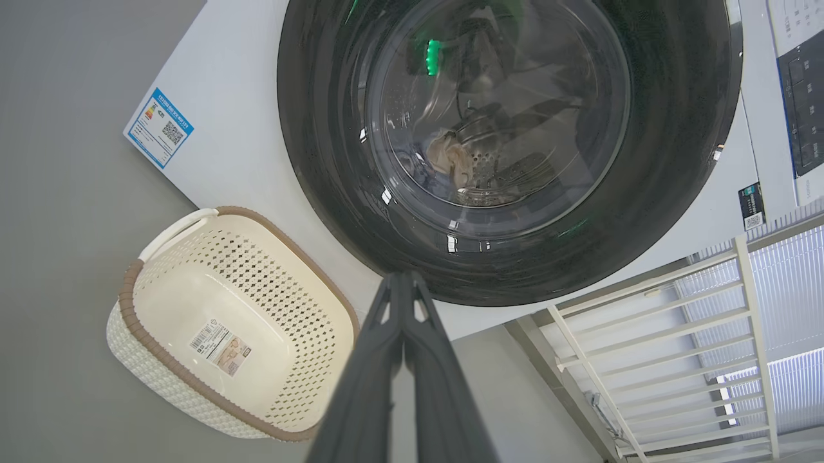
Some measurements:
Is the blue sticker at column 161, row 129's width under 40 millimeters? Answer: Nope
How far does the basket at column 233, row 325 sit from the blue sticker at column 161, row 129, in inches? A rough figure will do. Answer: 12 inches
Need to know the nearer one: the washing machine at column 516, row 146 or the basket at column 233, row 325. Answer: The washing machine
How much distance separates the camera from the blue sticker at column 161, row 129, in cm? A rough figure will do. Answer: 43 centimeters
